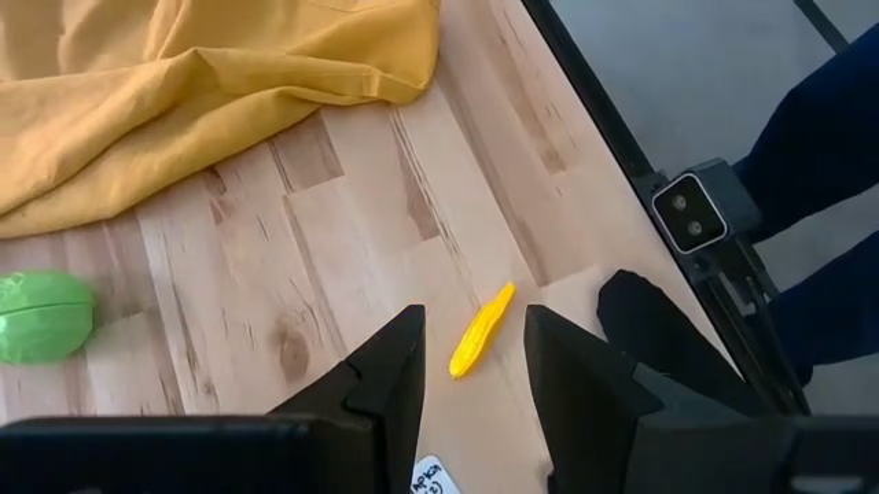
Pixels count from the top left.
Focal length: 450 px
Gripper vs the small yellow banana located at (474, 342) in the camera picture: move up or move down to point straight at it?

Down.

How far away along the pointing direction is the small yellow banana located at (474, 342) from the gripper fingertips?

130 mm.

